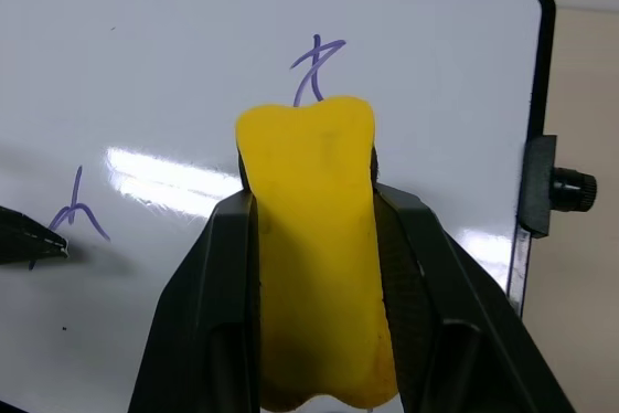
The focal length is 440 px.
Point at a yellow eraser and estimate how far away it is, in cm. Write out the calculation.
Pixel: (326, 340)
Edge pixels: (303, 108), (327, 394)
Size in pixels = √((327 - 303)² + (394 - 108)²) = 287 px
True size ≈ 6.4 cm
Distance = focal length · true size / size in pixels = 440 · 6.4 / 287 = 9.8 cm
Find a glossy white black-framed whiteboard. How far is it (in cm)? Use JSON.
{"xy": [115, 69], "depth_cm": 18.8}
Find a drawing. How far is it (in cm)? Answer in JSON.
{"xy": [66, 213], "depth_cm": 17.1}
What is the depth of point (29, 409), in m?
0.151
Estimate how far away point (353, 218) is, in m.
0.094
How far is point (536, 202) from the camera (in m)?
0.135
